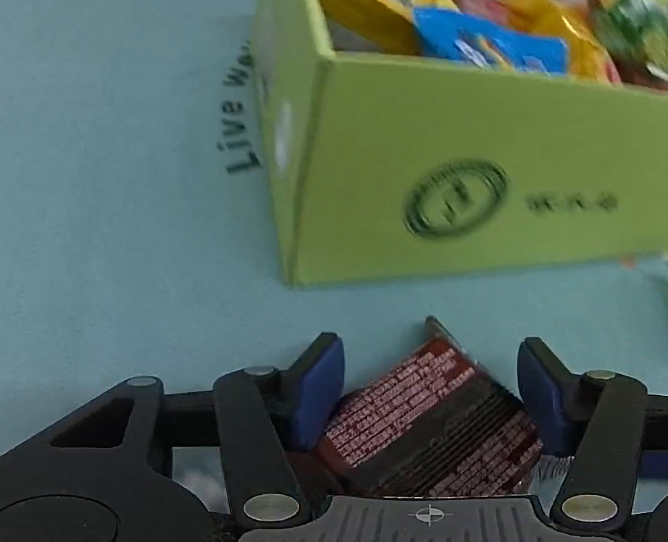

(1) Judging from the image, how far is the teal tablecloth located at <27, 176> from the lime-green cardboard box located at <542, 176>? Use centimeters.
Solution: 20.0
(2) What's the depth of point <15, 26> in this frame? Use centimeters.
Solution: 26.4
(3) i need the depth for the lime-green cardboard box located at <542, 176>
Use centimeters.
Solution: 16.6
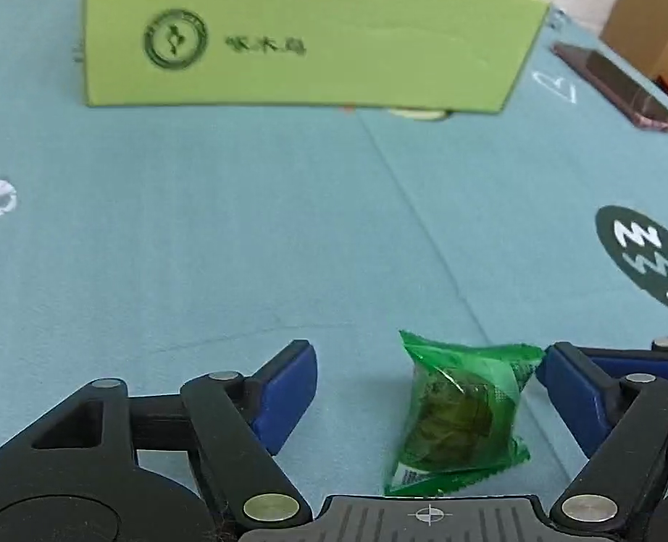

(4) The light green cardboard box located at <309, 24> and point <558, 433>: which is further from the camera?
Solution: light green cardboard box located at <309, 24>
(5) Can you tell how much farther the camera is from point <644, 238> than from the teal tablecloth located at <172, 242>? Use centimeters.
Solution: 6.8
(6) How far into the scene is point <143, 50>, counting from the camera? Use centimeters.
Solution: 25.5
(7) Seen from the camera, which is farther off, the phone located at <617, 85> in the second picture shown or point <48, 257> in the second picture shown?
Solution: phone located at <617, 85> in the second picture shown
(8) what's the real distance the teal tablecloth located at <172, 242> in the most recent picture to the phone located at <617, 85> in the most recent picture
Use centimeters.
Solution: 44.1
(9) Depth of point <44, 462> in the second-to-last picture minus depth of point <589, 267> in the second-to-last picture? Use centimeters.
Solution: -14.7
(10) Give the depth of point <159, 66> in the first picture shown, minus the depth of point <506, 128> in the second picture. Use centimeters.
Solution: -8.7
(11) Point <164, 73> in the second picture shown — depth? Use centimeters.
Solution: 26.9
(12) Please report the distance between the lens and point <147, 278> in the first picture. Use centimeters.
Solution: 18.0
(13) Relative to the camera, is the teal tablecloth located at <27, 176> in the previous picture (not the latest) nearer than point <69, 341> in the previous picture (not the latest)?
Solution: No.
